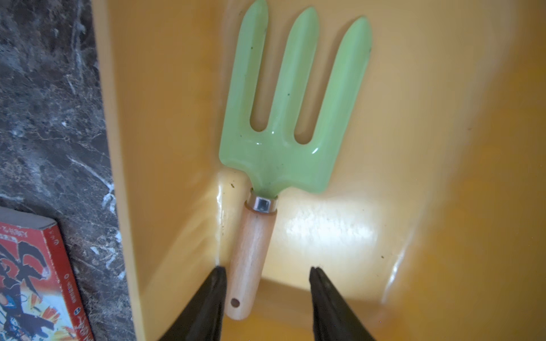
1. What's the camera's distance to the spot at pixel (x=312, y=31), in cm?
10.2 cm.
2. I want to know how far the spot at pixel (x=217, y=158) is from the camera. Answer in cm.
13.3 cm.
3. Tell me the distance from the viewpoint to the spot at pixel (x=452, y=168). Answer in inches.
4.2 in.
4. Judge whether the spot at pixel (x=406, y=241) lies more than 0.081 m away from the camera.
Yes.
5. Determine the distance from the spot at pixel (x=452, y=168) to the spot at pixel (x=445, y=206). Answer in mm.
22 mm.
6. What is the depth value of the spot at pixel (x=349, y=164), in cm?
11.8 cm.
